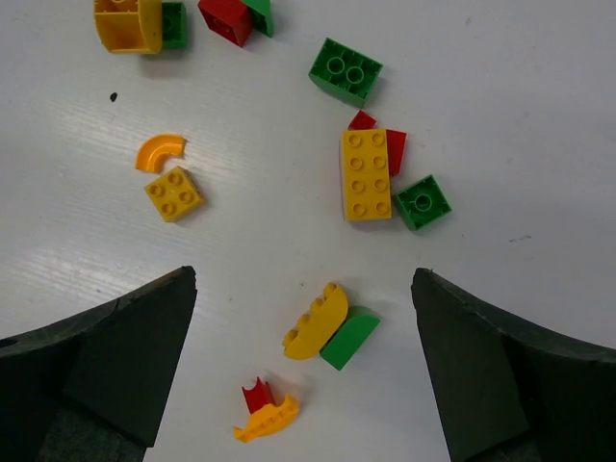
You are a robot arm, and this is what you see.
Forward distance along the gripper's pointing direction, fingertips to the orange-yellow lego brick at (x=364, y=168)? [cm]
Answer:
12 cm
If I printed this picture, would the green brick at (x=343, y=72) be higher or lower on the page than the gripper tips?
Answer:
Higher
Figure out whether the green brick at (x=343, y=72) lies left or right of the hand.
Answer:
Right
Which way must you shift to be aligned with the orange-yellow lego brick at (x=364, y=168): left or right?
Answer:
Right
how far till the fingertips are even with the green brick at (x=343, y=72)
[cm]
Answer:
19 cm
